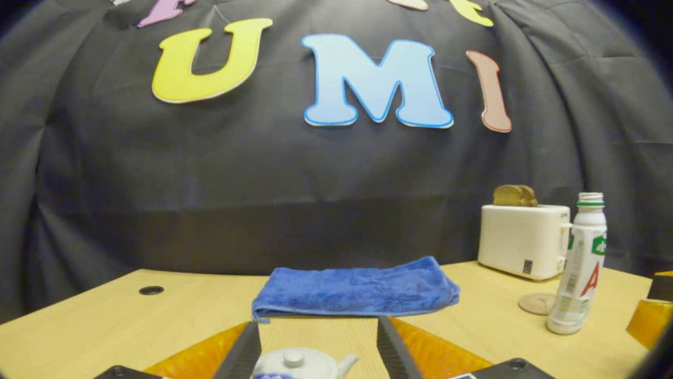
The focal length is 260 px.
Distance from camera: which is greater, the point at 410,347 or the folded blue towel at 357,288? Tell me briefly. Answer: Probably the folded blue towel at 357,288.
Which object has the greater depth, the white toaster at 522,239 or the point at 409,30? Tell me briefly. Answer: That would be the point at 409,30.
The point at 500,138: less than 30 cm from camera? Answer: no
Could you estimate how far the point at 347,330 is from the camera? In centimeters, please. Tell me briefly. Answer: Roughly 31.5 cm from the viewpoint.
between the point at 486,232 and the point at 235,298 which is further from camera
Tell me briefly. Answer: Farther: the point at 486,232
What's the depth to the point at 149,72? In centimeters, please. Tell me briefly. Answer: Depth: 53.1 cm.
